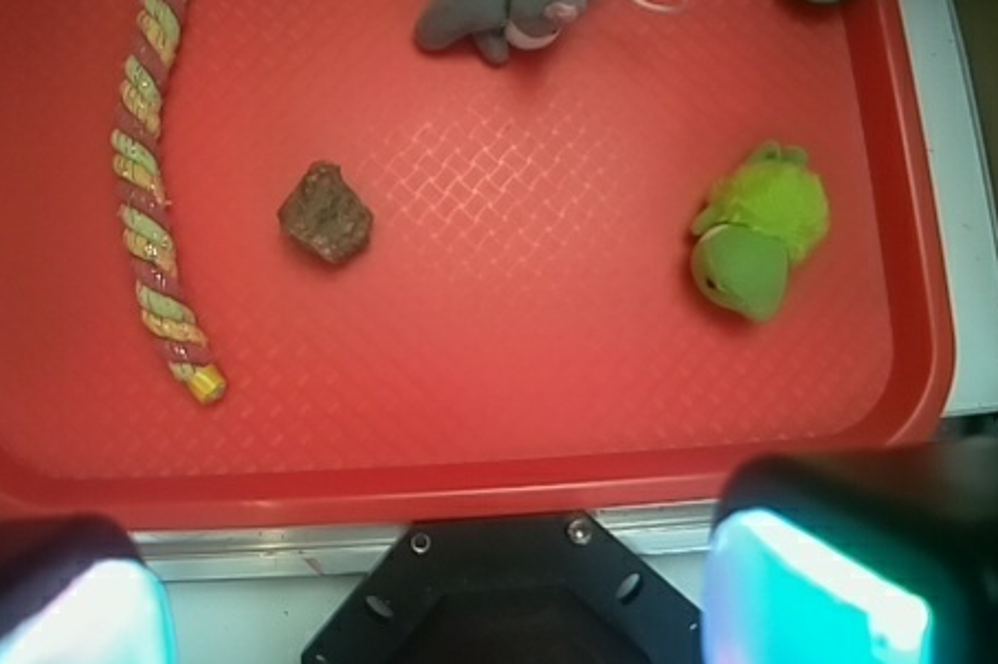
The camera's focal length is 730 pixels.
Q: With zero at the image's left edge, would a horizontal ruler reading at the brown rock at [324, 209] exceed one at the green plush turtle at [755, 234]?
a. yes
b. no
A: b
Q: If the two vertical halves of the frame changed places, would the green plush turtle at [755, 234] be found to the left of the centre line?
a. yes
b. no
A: a
